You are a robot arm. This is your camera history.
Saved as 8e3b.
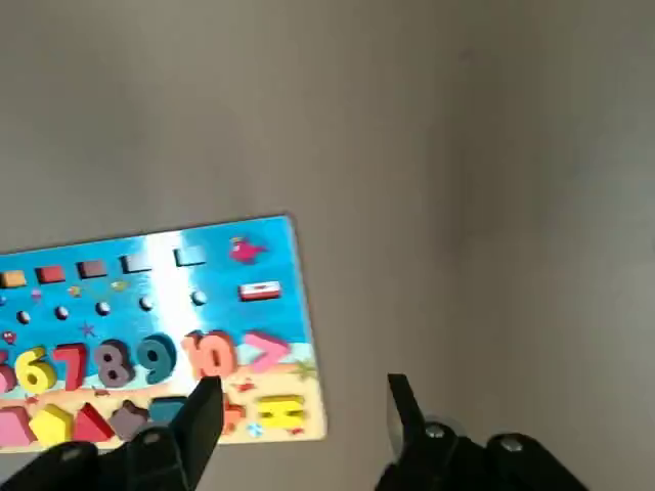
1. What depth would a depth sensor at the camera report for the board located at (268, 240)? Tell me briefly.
The depth of the board located at (268, 240) is 28.6 centimetres.
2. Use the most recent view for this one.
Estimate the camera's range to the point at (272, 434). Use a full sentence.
In camera coordinates, the point at (272, 434) has a depth of 31.7 centimetres.
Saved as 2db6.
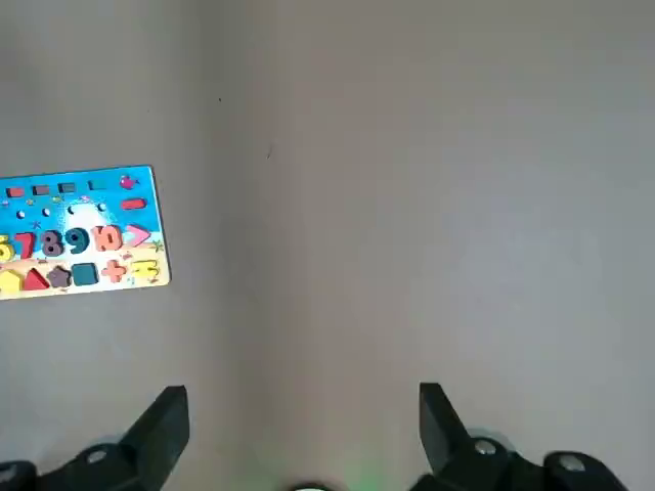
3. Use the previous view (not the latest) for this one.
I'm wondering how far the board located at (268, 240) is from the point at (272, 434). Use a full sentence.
The 3D distance between the point at (272, 434) and the board located at (268, 240) comes to 15.8 centimetres.
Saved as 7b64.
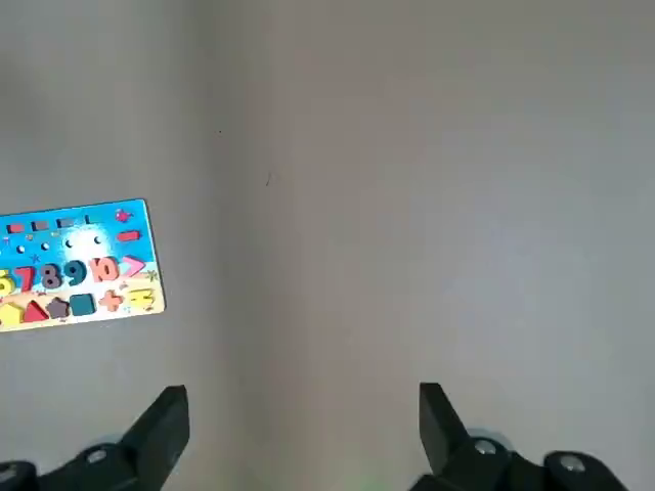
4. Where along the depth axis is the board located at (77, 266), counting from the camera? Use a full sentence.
The camera is separated from the board located at (77, 266) by 60.9 centimetres.
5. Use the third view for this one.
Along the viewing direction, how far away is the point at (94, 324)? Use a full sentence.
The z-distance from the camera to the point at (94, 324) is 62.7 centimetres.
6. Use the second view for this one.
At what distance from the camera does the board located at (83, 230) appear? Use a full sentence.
Looking through the camera, the board located at (83, 230) is about 58.5 centimetres away.
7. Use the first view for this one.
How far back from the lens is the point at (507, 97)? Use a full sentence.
The z-distance from the camera to the point at (507, 97) is 24.9 centimetres.
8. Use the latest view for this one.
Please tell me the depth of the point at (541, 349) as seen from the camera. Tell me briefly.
The point at (541, 349) is at a depth of 63.2 centimetres.
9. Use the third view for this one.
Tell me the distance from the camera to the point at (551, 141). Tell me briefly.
The depth of the point at (551, 141) is 58.4 centimetres.
